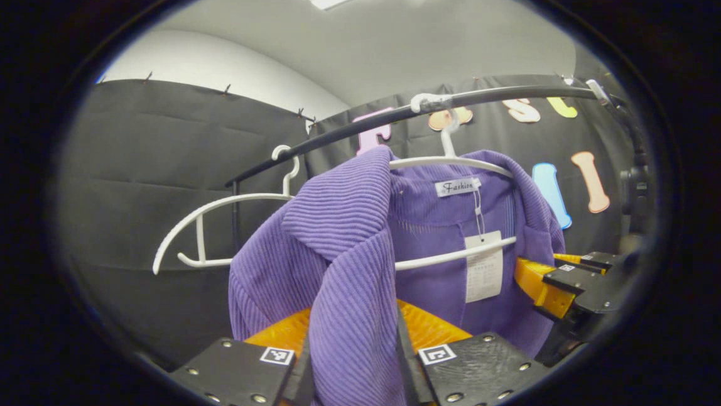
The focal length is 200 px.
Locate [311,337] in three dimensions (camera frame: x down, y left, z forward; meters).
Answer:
(0.074, 0.022, 0.074)

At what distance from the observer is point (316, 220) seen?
0.12 metres

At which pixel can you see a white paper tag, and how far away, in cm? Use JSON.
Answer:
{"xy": [484, 268], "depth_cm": 17.4}

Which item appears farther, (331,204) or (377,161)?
(377,161)

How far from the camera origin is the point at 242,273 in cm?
11.2

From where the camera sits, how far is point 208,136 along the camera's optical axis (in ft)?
2.43

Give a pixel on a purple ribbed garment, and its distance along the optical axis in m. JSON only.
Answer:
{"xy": [338, 268], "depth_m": 0.095}

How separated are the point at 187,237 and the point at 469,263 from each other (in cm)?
92.0

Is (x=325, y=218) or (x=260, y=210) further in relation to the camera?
(x=260, y=210)

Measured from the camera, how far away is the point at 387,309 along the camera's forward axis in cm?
9.4

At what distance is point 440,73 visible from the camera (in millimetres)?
1883

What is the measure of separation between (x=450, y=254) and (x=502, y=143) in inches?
33.89

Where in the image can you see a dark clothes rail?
[514,93]

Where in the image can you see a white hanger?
[451,161]

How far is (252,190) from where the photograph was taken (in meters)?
0.89

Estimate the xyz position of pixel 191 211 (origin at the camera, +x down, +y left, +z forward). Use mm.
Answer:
(43, 704, 618)

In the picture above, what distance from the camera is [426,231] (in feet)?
0.62

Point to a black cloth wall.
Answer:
(156,161)

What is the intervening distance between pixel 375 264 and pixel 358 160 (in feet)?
0.30

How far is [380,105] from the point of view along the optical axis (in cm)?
108.2

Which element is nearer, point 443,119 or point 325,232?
point 325,232

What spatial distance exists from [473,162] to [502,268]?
135 millimetres
